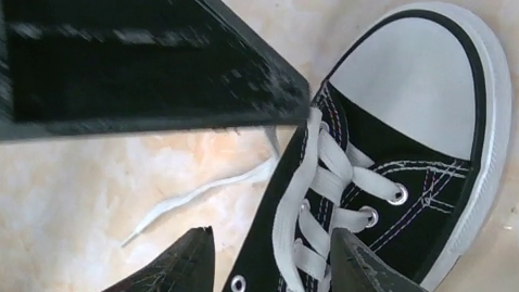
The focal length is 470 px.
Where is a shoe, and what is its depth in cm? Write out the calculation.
Position in the image: (388, 170)
Opposite edges: (268, 186), (440, 280)
Size in pixels = √((440 − 268)² + (280 − 186)²) = 196 px
Real size ≈ 8.6 cm
Distance = focal length × real size / size in pixels = 470 × 8.6 / 196 = 20.6 cm
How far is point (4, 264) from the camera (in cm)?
36.0
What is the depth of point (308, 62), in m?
0.251
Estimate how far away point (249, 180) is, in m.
0.263
